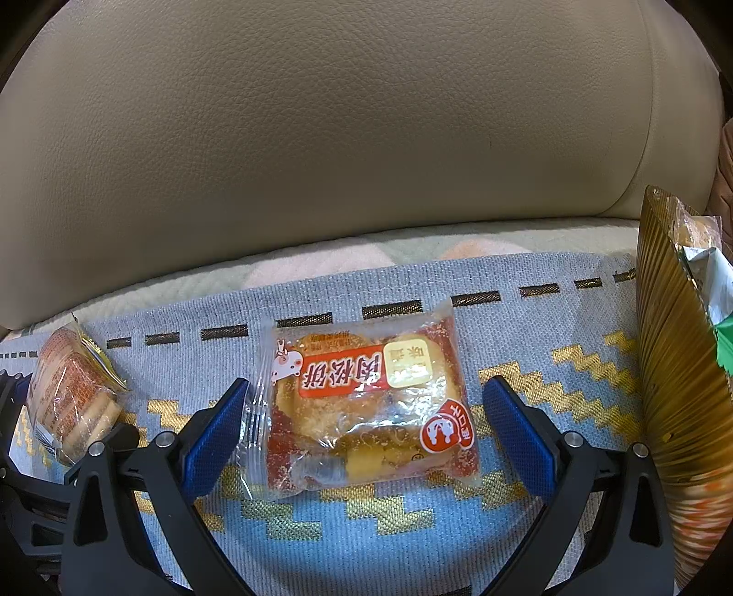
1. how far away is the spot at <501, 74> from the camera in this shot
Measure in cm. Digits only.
7.4
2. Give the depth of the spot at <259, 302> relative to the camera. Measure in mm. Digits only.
129
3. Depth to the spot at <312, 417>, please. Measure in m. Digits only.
0.088
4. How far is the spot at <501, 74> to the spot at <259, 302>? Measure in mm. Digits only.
147
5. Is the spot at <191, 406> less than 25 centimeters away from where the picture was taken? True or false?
true
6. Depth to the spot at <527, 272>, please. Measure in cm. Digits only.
13.3
